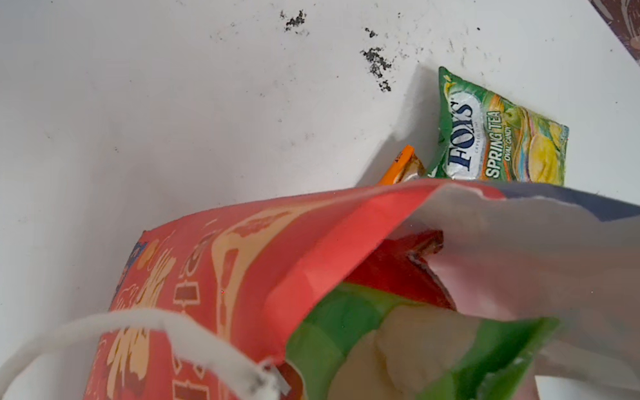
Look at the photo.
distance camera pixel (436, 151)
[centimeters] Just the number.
43.3
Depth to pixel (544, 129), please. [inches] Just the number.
18.0
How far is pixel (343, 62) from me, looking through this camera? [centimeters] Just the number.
44.3
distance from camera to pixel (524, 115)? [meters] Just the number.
0.455
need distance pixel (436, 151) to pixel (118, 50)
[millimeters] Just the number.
304
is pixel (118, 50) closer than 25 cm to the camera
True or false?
False.
